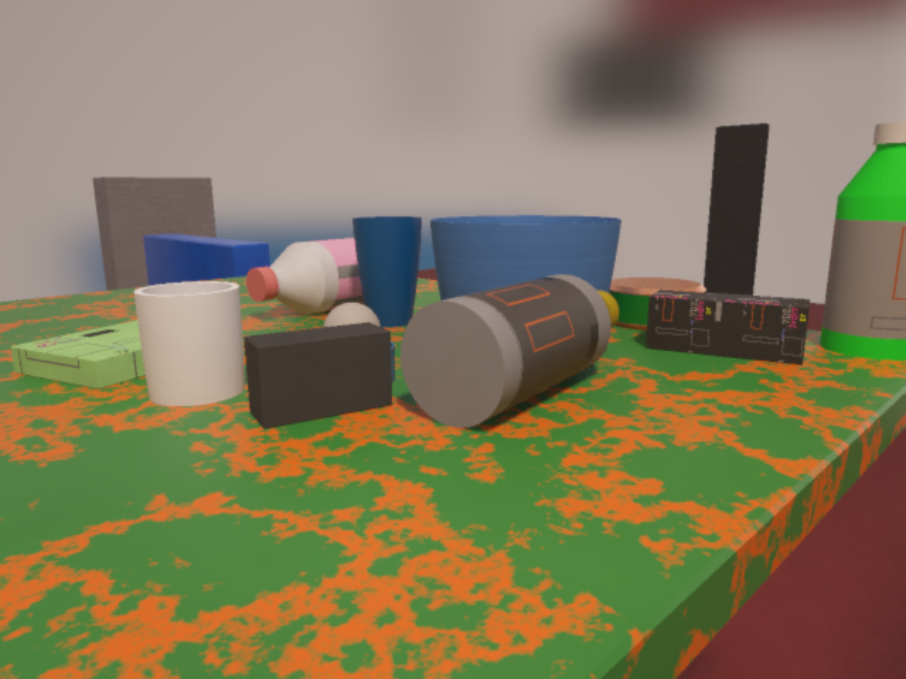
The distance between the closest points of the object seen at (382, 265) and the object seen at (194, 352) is 17 cm.
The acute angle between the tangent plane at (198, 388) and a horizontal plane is 88°.
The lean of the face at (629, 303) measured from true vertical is 0°.
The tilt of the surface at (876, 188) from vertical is 32°.
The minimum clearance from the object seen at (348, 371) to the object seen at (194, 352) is 3 cm.
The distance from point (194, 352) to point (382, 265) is 22 cm.
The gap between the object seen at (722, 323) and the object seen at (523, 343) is 4 cm.
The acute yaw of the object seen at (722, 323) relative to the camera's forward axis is 61°.
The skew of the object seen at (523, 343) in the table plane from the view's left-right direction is 54°.
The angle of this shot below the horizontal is 13°.
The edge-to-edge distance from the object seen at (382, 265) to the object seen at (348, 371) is 18 cm.
